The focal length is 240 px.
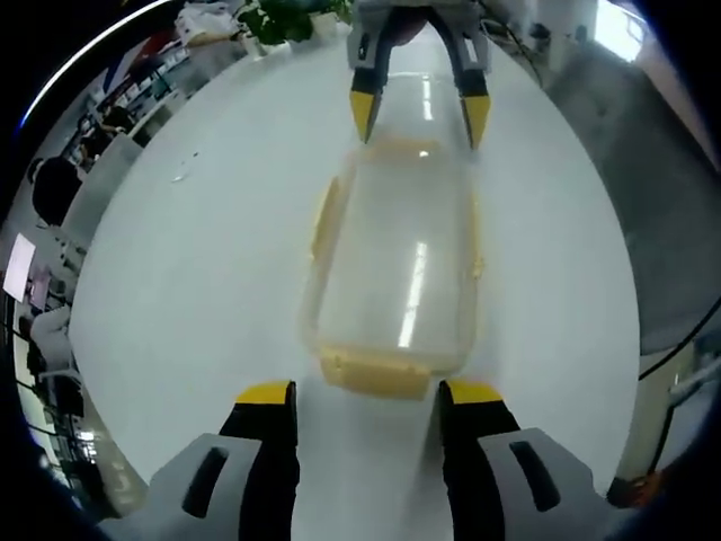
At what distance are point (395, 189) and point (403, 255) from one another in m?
0.059

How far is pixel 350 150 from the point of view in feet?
0.696

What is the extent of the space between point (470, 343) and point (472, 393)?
1.78 inches

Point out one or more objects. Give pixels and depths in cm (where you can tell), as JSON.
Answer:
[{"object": "round white table", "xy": [203, 293], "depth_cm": 17.6}, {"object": "clear plastic food container", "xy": [394, 271]}, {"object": "potted plant", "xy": [286, 20]}]

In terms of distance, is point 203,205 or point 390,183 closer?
point 390,183

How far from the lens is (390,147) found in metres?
0.205

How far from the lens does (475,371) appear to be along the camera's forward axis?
0.123 meters

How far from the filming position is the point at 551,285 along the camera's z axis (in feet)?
0.436

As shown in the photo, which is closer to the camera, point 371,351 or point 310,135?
point 371,351

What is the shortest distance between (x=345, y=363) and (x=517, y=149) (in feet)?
0.818

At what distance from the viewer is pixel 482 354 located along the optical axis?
12.6cm

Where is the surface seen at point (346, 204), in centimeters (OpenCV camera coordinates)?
(-1.6, -5.2, 18.4)

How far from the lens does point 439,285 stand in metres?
0.147

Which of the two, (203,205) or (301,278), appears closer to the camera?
(301,278)

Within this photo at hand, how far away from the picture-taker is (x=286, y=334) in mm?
151

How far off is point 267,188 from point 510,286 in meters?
0.225

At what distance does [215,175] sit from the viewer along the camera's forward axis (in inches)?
9.68

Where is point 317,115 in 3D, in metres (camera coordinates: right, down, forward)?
(-0.064, -0.197, 0.255)
